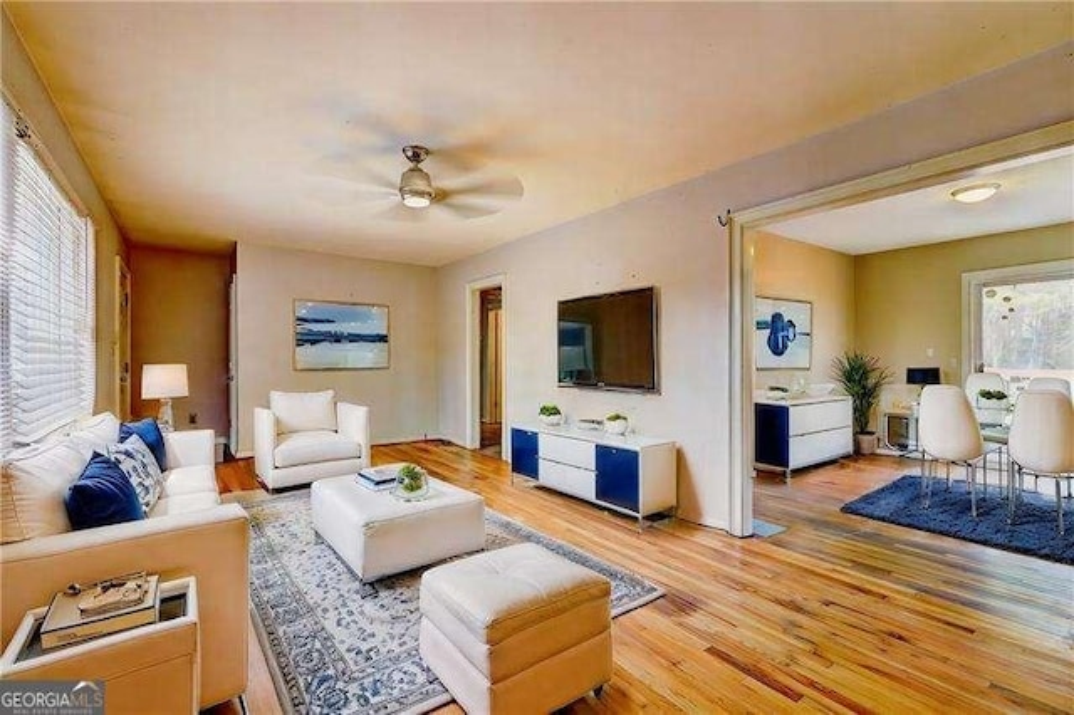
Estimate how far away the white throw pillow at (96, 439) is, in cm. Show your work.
Opposite edges: (75, 447), (118, 419)
Real span ≈ 26.7 cm
Span in pixels = √((118 − 75)² + (447 − 419)²) = 51 px
Focal length ≈ 500 px
Depth = focal length × real span / span in pixels = 500 × 26.7 / 51 = 261.8 cm
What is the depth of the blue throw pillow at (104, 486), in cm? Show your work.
Opposite edges: (64, 504), (141, 504)
Real span ≈ 26.2 cm
Span in pixels = 141 − 64 = 77 px
Depth = focal length × real span / span in pixels = 500 × 26.2 / 77 = 170.1 cm
